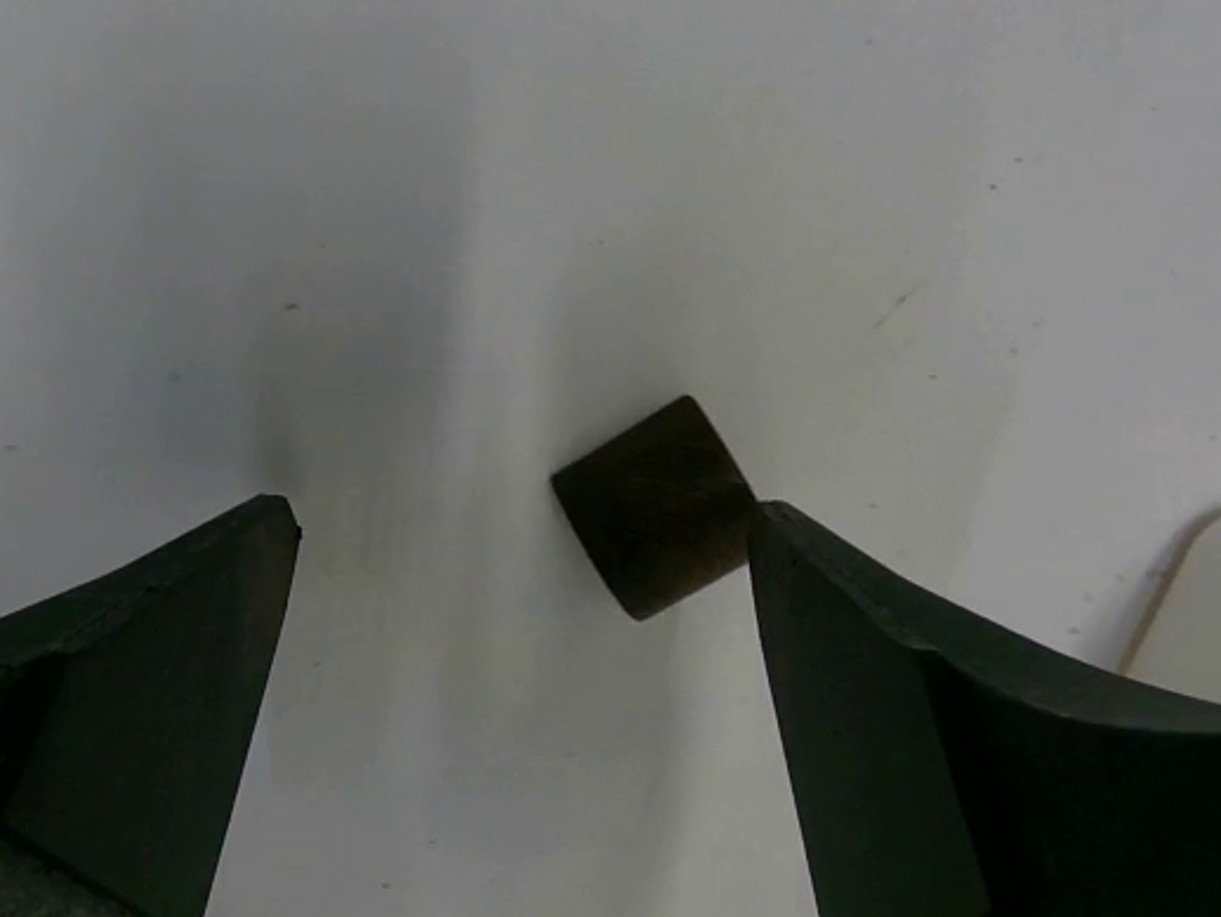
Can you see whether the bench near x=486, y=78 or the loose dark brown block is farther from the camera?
The more distant is the loose dark brown block.
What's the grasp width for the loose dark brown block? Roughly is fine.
Around 31 millimetres, I'd say.
